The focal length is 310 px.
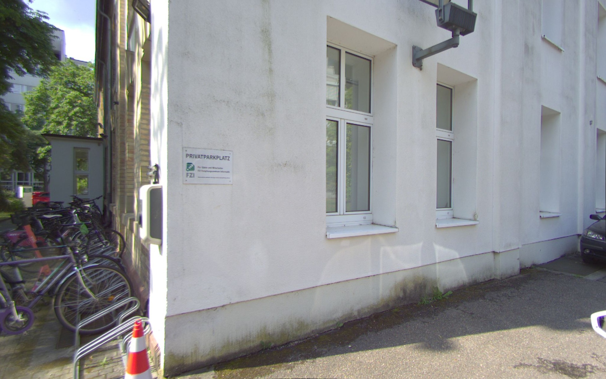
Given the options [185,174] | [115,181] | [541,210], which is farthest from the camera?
[115,181]

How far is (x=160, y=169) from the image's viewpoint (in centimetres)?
704

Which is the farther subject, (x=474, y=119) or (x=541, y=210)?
(x=541, y=210)

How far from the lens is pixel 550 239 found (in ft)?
23.0

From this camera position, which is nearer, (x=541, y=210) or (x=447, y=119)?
(x=447, y=119)

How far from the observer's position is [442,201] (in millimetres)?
4523

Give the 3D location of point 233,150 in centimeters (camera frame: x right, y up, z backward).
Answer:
(-77, 43, -334)

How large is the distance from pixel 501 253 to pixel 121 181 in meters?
15.9

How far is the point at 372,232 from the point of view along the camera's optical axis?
12.1 feet

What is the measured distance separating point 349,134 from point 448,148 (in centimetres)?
199

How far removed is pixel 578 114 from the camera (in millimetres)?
8056

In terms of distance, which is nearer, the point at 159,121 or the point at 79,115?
the point at 159,121

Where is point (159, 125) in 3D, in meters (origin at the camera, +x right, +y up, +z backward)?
(-3.28, 1.44, -7.01)

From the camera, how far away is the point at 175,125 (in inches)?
267

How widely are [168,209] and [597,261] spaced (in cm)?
974

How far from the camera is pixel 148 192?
360 inches

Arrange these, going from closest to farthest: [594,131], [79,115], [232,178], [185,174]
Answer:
[232,178]
[185,174]
[594,131]
[79,115]

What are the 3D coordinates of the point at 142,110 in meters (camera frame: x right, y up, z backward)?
(-5.35, 2.56, -10.22)

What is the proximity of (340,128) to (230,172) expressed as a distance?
129 centimetres

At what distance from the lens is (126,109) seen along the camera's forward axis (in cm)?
1495

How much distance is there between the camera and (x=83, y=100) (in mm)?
28949

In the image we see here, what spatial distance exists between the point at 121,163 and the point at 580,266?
17362mm

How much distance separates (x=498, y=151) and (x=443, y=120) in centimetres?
178
